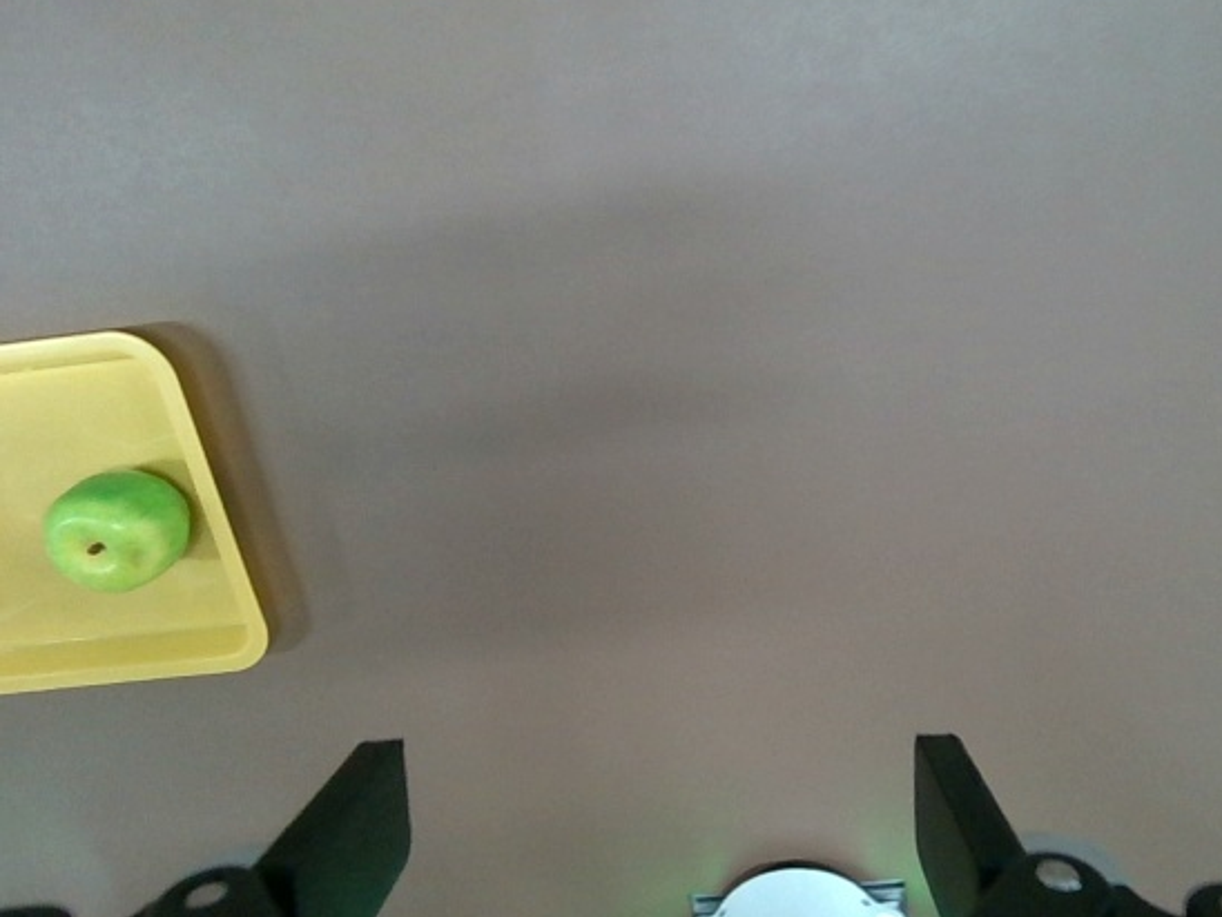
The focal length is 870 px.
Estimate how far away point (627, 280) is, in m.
0.564
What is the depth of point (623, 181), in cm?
54.2
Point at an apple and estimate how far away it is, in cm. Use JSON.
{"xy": [117, 527], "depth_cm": 56.0}
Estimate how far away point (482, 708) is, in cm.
68.8
